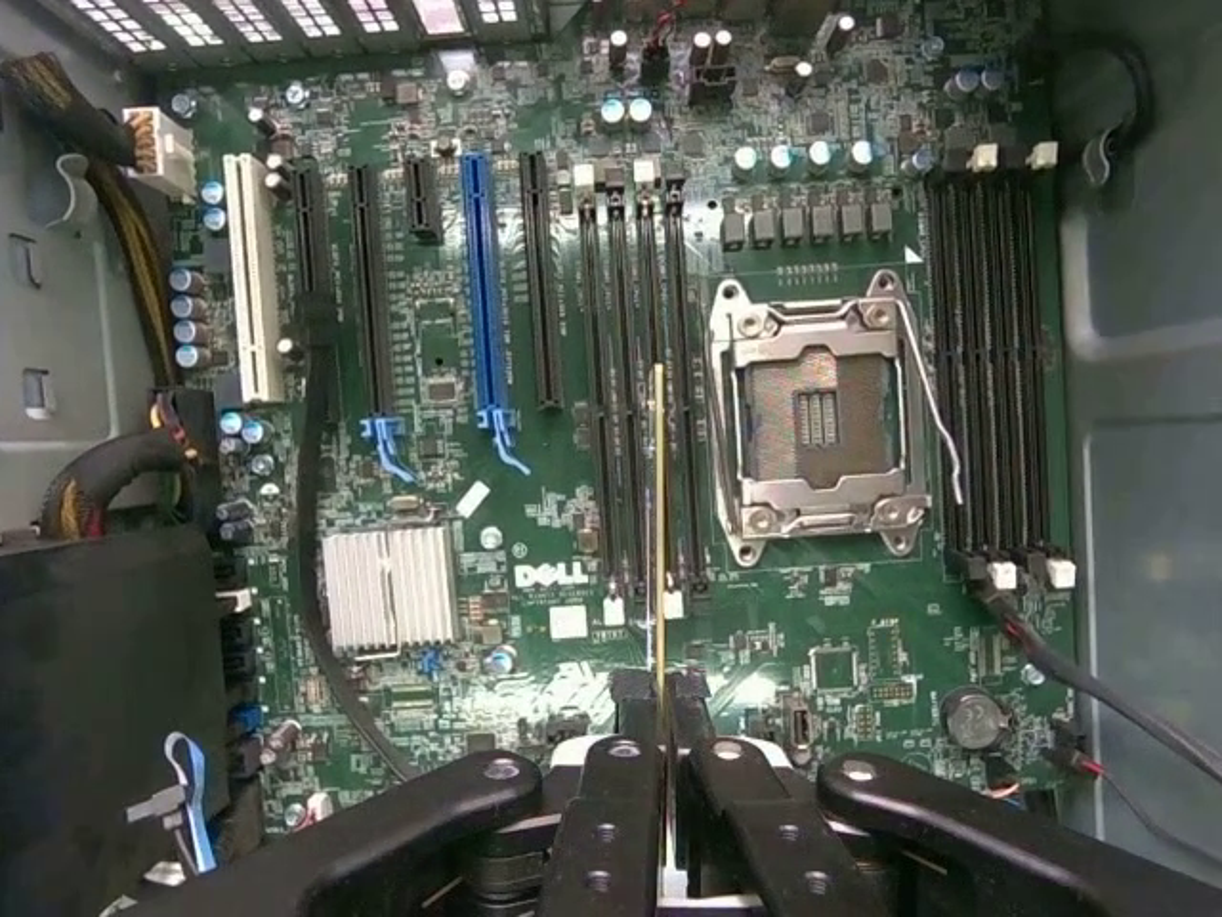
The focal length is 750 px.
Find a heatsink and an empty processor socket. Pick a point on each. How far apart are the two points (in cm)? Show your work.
Heatsink: pixel (386, 587), depth ~ 27.1 cm
Empty processor socket: pixel (820, 409), depth ~ 27.1 cm
Difference across the image ~ 16.9 cm
Depth difference = 27.1 - 27.1 = 0.0 cm
Distance = sqrt(difference across the image**2 + depth difference**2) = sqrt(16.9**2 + 0.0**2) = 16.9 cm
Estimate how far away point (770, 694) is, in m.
0.279
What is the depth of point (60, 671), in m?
0.184
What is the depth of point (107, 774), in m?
0.198
